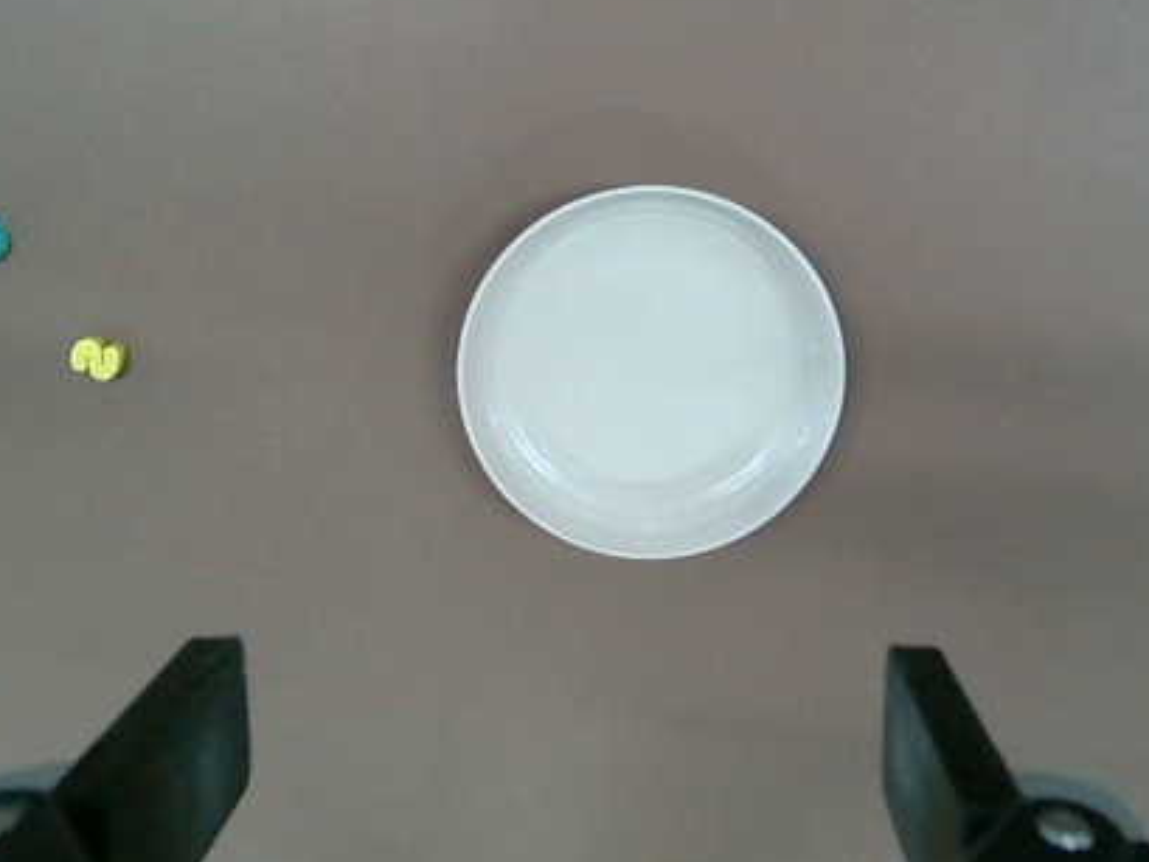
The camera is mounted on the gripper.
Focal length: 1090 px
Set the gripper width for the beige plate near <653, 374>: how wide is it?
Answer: approximately 20.1 cm
